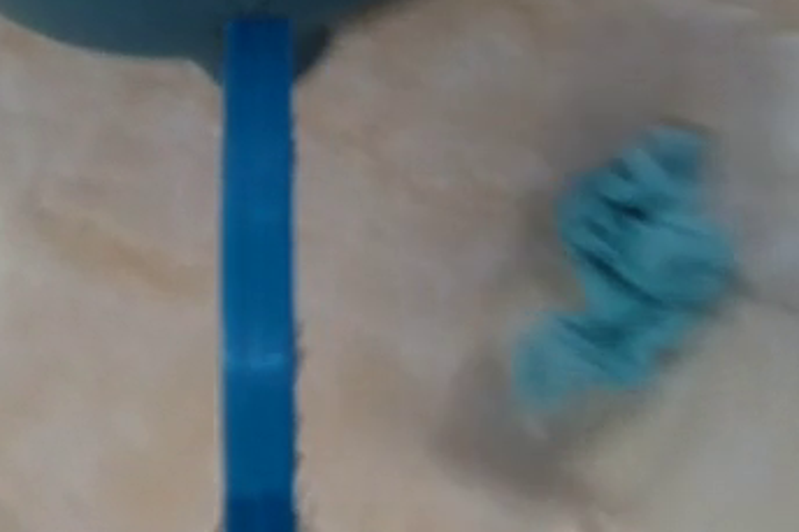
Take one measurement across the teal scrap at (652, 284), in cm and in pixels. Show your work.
True size ≈ 3.4 cm
Opposite edges: (569, 259), (718, 304)
Size in pixels = √((718 - 569)² + (304 - 259)²) = 156 px
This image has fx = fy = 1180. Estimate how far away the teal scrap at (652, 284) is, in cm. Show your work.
Depth = focal length · true size / size in pixels = 1180 · 3.4 / 156 = 25.7 cm
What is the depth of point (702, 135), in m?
0.270
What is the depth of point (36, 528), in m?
0.287
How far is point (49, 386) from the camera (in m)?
0.306
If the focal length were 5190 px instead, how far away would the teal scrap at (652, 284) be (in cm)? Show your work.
Depth = focal length · true size / size in pixels = 5190 · 3.4 / 156 = 113.1 cm
